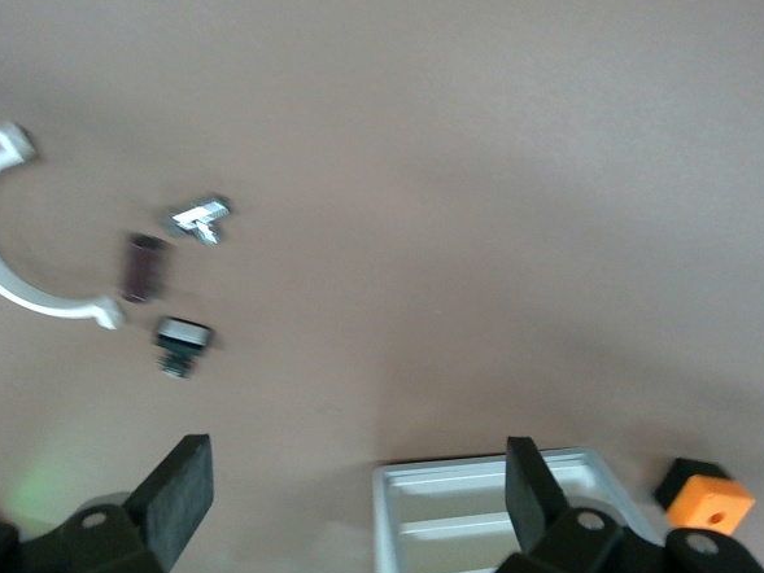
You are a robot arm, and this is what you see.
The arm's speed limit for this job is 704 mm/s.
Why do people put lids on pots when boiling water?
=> A lid traps heat, so the water boils faster.
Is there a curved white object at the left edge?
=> Yes, there is.
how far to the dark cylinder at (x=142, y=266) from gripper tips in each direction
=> 22.6 centimeters to the left / 4.3 centimeters up / 31.5 centimeters forward
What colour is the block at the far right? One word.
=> Orange
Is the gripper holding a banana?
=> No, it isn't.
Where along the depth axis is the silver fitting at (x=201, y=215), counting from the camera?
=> 46.5 centimeters
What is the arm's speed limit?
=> The arm's speed limit is 704 mm/s.
